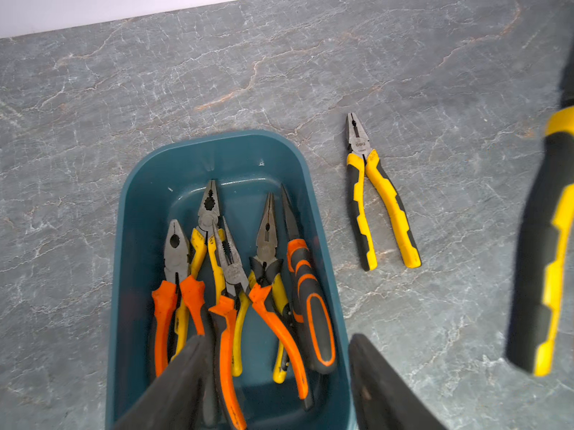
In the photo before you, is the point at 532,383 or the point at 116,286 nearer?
the point at 116,286

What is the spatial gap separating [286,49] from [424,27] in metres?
0.20

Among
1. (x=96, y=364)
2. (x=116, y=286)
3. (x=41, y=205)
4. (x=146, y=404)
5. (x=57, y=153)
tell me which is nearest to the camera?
(x=146, y=404)

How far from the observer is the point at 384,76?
33.1cm

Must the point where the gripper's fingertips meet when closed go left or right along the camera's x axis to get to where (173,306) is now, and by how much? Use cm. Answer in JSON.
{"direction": "left", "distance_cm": 9.6}

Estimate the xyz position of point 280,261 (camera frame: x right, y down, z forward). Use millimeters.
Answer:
(-7, 42, 238)

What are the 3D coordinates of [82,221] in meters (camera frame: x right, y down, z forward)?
(-0.235, 0.007, 0.264)

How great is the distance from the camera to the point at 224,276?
21.8cm

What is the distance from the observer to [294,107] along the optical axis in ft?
1.03

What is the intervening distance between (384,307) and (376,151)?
0.502ft

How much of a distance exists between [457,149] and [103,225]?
417 mm

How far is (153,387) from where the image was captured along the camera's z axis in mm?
66

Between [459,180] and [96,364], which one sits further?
[459,180]

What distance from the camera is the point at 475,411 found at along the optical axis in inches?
8.42

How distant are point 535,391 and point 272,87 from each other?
0.39 meters

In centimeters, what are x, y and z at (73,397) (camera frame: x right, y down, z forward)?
(-19.6, 15.7, 21.2)

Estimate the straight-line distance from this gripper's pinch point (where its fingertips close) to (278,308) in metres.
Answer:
0.13

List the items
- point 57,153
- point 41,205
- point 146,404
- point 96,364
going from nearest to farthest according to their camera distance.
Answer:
point 146,404 → point 96,364 → point 41,205 → point 57,153

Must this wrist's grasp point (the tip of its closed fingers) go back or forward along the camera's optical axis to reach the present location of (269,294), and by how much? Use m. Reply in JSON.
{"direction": "forward", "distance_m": 0.116}

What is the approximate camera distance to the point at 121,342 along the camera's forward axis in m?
0.17

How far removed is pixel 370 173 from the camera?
0.27 meters

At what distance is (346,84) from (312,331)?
0.29m

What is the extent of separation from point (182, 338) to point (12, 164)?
1.031 feet

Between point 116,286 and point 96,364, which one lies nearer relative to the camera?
point 116,286

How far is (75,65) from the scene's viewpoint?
1.113ft

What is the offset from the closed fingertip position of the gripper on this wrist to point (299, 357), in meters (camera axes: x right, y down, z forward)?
(0.015, 0.056, 0.098)

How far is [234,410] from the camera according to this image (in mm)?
176
